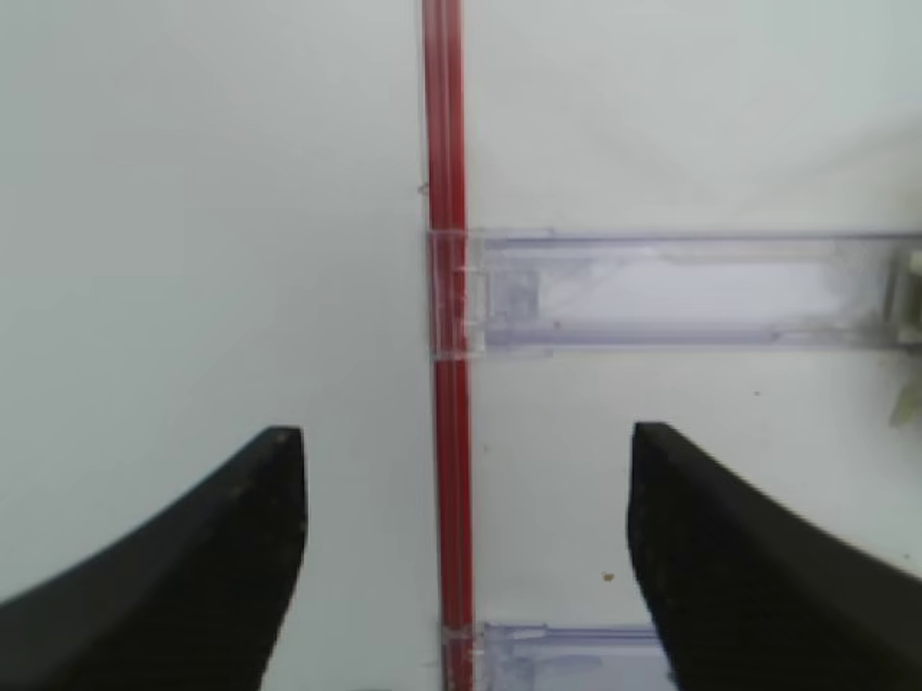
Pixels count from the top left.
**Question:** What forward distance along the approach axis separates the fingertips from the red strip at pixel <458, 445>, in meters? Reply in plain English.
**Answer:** The fingertips would draw level with the red strip at pixel <458, 445> after a forward move of 0.093 meters.

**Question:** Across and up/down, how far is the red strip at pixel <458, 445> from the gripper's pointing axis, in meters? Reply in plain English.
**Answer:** To line the gripper up with the red strip at pixel <458, 445> in its own frame, it should move 0.001 meters left and 0.053 meters down.

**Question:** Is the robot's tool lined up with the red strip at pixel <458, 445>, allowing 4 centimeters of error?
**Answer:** No.

